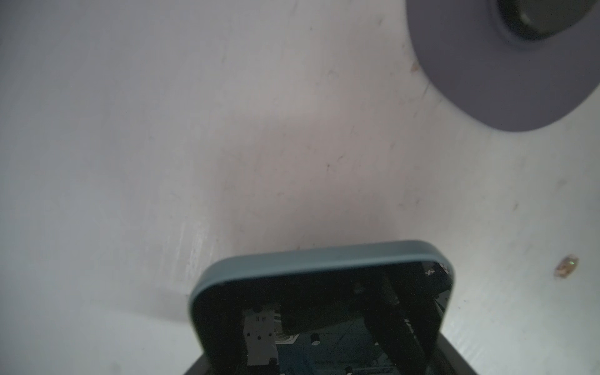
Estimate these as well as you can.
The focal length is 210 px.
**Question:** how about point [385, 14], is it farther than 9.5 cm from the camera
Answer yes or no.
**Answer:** No.

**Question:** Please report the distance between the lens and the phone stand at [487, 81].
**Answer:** 7.6 cm.

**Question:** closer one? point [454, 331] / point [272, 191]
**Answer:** Point [272, 191].

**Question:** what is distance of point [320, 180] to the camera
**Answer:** 8.3 cm.

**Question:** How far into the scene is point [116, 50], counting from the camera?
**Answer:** 6.7 cm.

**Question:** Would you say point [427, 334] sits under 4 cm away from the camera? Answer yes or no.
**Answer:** No.

